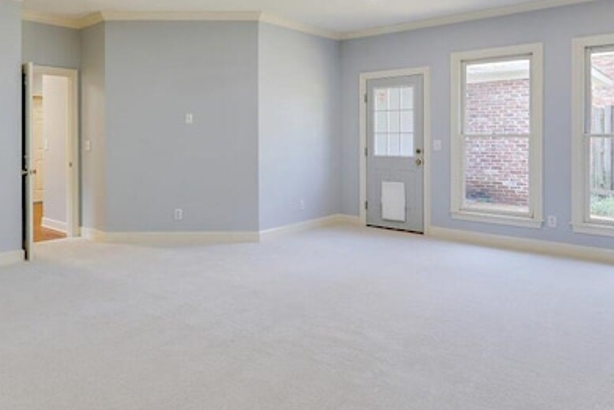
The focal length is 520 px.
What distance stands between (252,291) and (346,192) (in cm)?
363

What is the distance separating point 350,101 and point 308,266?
3.13m

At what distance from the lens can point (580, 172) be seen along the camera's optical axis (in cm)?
574

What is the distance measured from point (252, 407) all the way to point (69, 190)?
4.86m

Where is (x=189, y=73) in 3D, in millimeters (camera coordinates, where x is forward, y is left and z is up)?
(5903, 1394, 1555)

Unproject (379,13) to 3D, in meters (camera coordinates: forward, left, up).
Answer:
(6.11, -0.85, 2.28)

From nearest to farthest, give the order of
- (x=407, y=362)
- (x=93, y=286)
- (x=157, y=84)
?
(x=407, y=362)
(x=93, y=286)
(x=157, y=84)

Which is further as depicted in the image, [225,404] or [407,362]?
[407,362]

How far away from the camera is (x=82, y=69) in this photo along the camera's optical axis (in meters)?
6.05

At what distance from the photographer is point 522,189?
20.5ft

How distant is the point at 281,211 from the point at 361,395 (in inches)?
162

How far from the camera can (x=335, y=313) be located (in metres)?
3.79

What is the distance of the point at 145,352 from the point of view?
299cm

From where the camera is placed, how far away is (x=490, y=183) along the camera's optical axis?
6489 mm

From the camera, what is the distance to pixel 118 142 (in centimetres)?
584

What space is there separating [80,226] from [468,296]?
4.58 metres

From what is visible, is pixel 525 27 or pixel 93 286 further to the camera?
pixel 525 27

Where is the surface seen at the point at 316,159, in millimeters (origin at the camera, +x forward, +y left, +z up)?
(7161, -111, 637)

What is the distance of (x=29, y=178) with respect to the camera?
16.6 feet

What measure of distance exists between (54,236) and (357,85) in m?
4.57

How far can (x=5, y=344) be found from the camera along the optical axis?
3.03 meters

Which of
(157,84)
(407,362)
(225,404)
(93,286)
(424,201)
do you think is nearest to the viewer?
(225,404)

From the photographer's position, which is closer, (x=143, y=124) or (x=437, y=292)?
(x=437, y=292)
